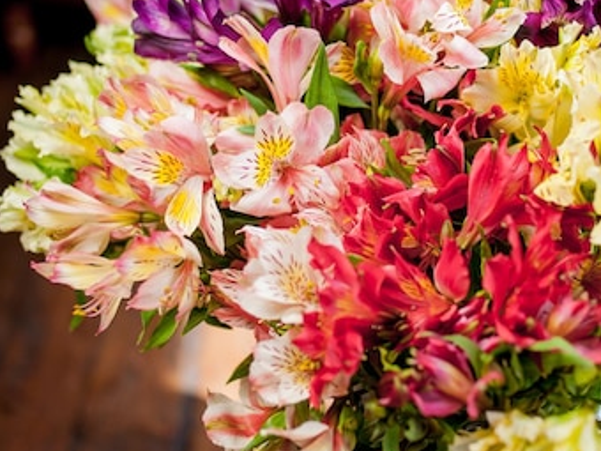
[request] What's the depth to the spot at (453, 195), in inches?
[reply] 38.1 in.
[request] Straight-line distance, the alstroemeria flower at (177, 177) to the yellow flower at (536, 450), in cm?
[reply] 25.7 cm.
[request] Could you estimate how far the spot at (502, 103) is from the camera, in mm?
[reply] 1001 mm.
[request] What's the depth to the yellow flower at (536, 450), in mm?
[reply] 903 mm.
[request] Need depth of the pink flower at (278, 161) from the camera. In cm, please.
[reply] 98.8 cm.
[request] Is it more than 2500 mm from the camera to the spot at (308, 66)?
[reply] No.
